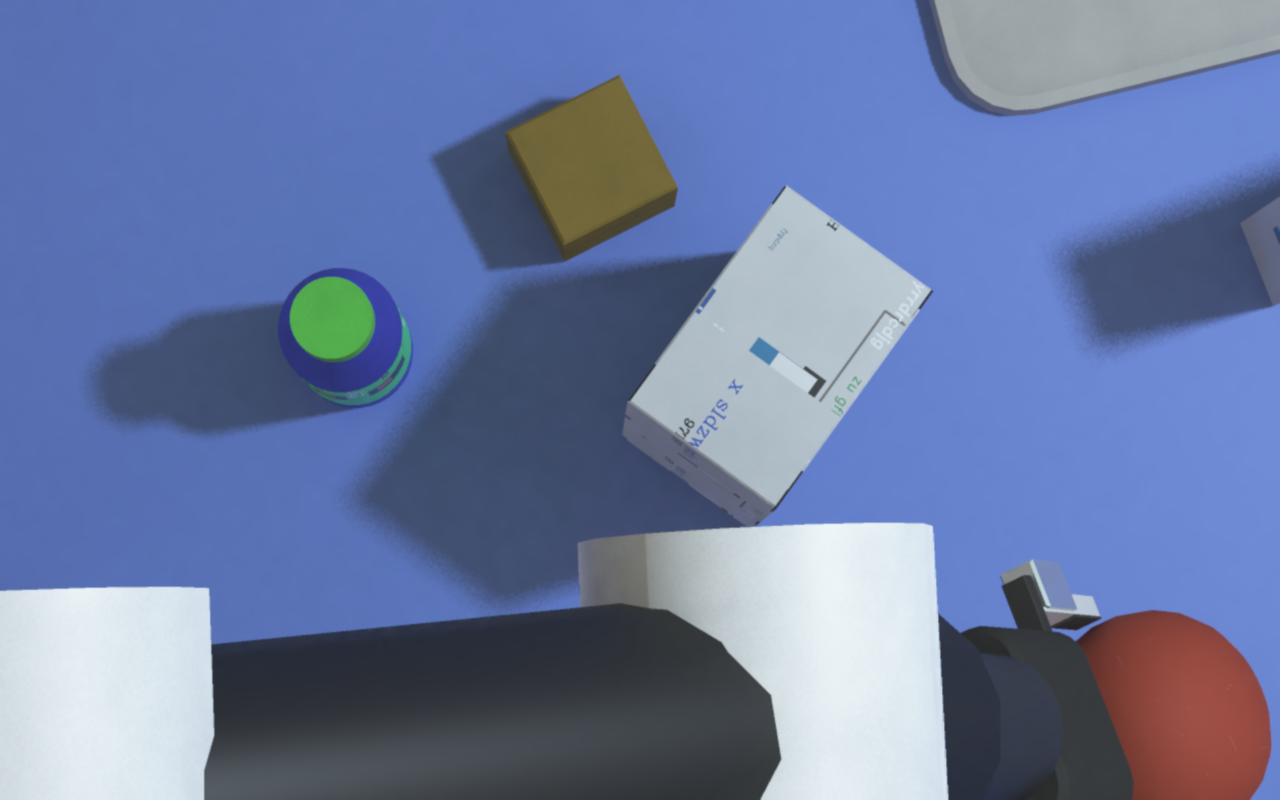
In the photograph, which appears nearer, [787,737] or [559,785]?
[559,785]

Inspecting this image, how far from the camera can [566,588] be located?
119.3cm

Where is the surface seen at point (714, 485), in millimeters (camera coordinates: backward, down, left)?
(-1117, 32, -28)

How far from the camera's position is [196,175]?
3.954 feet

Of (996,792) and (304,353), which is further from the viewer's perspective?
(304,353)

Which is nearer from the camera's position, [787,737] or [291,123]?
[787,737]

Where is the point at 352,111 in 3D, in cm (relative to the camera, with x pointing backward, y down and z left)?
(-120.9, -11.7, 11.7)

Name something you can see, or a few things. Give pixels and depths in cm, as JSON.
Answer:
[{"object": "box", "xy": [772, 358], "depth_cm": 104.0}]

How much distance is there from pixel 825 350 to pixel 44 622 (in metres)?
0.469

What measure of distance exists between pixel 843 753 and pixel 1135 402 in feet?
1.549

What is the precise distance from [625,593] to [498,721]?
0.280ft

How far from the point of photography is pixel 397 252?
3.950 ft

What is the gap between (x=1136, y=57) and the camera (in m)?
1.213

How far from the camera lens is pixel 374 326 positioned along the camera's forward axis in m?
1.097

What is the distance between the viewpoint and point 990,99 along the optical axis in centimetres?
120.1

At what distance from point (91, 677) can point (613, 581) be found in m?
0.198

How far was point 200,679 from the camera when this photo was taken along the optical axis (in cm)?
65.0

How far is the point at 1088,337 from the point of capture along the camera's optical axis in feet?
3.956
